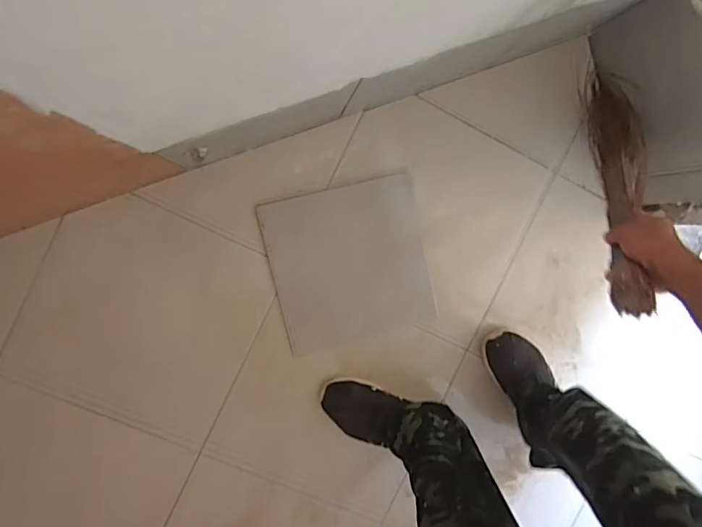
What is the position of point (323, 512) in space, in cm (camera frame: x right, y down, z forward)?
(-6.1, 55.4, 111.6)

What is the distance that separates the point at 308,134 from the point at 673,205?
2.510ft

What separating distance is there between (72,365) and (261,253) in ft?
1.54

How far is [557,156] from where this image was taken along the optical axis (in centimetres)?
109.2

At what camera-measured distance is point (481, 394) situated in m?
1.18

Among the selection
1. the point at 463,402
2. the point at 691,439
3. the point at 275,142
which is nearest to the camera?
the point at 275,142

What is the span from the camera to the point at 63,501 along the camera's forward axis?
1070 millimetres

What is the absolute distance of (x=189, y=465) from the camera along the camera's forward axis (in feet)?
3.54

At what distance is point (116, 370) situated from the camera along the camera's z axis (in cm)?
108.1

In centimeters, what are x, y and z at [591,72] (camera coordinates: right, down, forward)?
(52.4, -41.7, 109.0)

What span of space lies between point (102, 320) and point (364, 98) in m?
0.72

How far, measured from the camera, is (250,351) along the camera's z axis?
1.07 metres

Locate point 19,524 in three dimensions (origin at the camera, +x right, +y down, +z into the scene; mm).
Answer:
(-697, 549, 1054)

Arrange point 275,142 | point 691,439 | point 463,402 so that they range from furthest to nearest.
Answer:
point 691,439 > point 463,402 > point 275,142

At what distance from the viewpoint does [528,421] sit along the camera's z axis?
104.3 cm

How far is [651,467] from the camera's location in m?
0.57

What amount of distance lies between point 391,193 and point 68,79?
73.5 cm

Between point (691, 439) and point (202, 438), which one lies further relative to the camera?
point (691, 439)

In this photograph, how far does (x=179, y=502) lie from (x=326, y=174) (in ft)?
2.52

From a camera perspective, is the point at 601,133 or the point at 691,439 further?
the point at 691,439

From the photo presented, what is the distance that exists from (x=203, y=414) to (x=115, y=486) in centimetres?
24.5

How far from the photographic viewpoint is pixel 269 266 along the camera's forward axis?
1033 millimetres
